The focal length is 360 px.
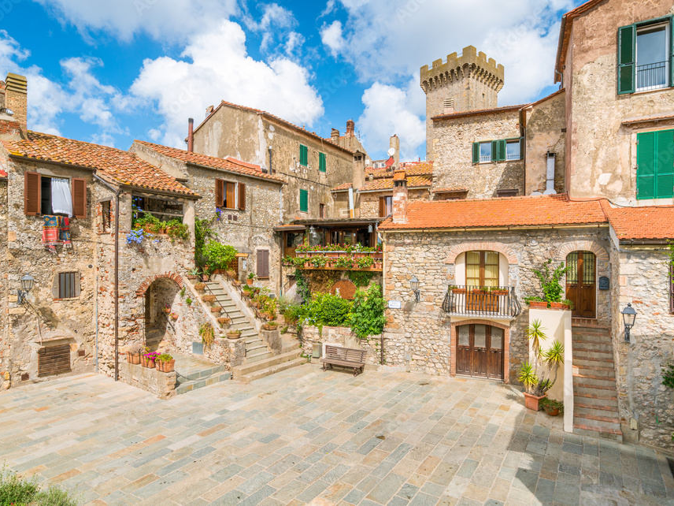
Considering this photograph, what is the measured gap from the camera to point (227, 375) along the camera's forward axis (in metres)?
13.1

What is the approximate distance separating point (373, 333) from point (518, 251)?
611cm

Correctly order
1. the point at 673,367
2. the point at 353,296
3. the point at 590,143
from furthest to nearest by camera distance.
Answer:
1. the point at 353,296
2. the point at 590,143
3. the point at 673,367

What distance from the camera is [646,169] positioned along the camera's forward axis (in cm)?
1119

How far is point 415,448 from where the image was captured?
8.24 meters

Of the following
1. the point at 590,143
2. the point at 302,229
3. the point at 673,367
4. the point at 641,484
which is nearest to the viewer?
the point at 641,484

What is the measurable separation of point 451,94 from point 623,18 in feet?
67.7

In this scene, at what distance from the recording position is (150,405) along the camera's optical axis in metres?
10.9

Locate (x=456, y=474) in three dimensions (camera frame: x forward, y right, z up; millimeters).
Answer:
(7219, 2437, -4494)

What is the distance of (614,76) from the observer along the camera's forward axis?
11589 millimetres

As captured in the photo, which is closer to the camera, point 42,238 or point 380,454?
point 380,454

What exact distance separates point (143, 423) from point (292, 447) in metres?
4.18

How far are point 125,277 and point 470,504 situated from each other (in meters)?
12.3

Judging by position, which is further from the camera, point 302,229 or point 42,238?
point 302,229

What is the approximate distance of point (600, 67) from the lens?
11.8 meters

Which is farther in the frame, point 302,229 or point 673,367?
point 302,229

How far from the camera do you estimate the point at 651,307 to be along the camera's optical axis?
8.51 metres

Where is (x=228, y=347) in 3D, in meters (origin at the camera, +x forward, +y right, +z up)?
(13.29, -3.85, -3.41)

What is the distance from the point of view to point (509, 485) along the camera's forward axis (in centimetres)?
683

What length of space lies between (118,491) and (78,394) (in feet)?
20.3

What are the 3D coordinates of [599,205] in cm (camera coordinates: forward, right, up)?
(1155, 878, 159)

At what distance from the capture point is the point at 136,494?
6.85m

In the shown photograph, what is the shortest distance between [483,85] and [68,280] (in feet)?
107
